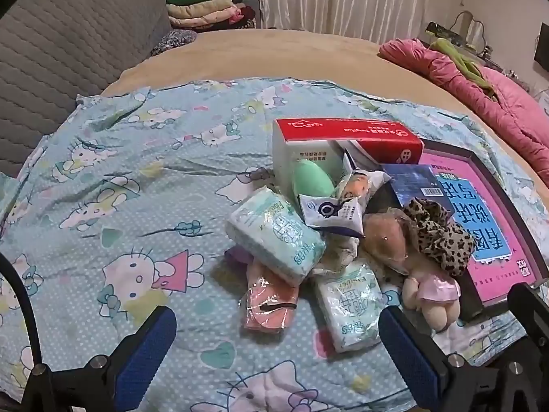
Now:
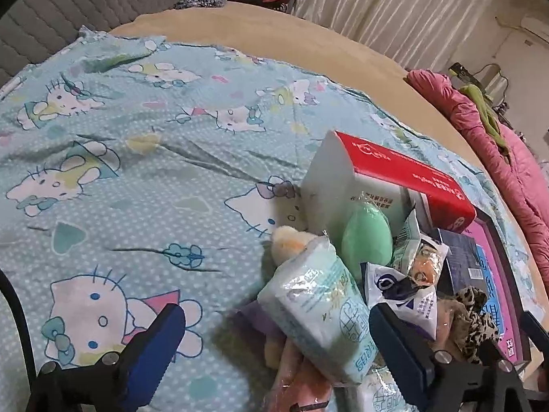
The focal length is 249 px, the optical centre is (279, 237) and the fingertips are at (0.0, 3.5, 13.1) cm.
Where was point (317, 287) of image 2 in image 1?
[255, 211]
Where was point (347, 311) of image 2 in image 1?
[278, 222]
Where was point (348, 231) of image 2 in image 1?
[293, 182]
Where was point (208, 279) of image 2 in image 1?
[205, 239]
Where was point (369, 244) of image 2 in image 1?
[306, 185]
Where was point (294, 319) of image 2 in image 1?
[243, 233]
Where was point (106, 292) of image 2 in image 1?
[140, 261]
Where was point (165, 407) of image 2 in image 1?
[178, 324]
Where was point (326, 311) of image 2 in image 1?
[261, 223]
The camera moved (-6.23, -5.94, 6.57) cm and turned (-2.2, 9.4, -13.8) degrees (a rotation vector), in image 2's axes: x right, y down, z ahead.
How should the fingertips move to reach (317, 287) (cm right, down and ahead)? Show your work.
Same point in image 1: (255, 211)
Lens distortion: small
With the camera's turn undone = (255, 211) rotated by (2.2, -9.4, 13.8) degrees = (221, 190)
Shift in y = 190 - 287 = -97 px
Pixels from centre = 190 - 237 = -47 px
Depth = (focal length * move down - pixels from centre * move ahead) / shift = (249 * (-5.94) - (-47) * 6.57) / (-97) = (-1479.06 - (-308.79)) / (-97) = -1170.27 / (-97) = 12.1 cm
Right of the camera = (x - centre x) * depth / focal length = (317 - 279) * 12.1 / 249 = 1.8 cm
Down from the camera = (y - centre y) * depth / focal length = (287 - 237) * 12.1 / 249 = 2.4 cm
Offset = (right, down, depth) - fingertips = (1.8, 2.4, 12.1) - (0.0, 3.5, 13.1) = (1.8, -1.1, -1.0) cm
Would closing now pinch that exact spot? maybe
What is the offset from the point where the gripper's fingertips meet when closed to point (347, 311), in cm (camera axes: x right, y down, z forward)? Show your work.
Same point in image 1: (278, 222)
Lens distortion: small
With the camera's turn undone = (278, 222) rotated by (2.2, -9.4, 13.8) degrees = (242, 207)
Shift in x = 242 - 347 = -105 px
Pixels from centre = 242 - 279 = -37 px
Depth = (focal length * move right - pixels from centre * move ahead) / shift = (249 * (-6.23) - (-37) * 6.57) / (-105) = (-1551.27 - (-243.09)) / (-105) = -1308.18 / (-105) = 12.5 cm
Right of the camera: about 3.6 cm
Down from the camera: about 4.0 cm
Offset = (right, down, depth) - fingertips = (3.6, 4.0, 12.5) - (0.0, 3.5, 13.1) = (3.6, 0.5, -0.6) cm
Would closing now pinch that exact spot? maybe
